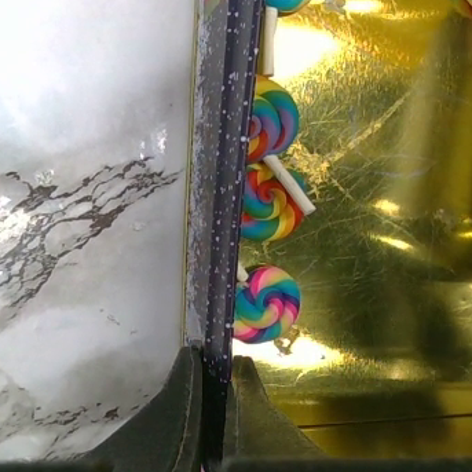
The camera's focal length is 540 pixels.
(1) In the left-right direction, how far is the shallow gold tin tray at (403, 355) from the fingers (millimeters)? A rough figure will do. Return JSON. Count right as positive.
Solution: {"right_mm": 60}
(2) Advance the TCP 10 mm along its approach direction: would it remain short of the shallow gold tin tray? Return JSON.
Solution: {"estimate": true}
